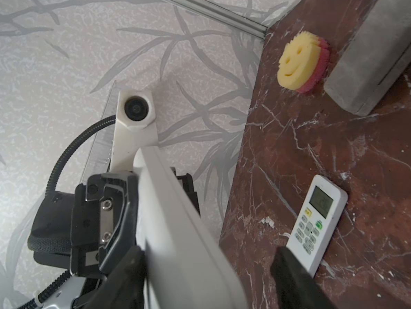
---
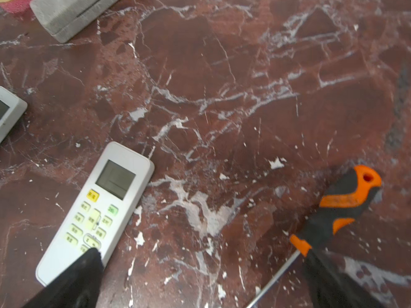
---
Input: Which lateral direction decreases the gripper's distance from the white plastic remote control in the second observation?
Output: left
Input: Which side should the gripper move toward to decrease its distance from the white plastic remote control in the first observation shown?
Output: right
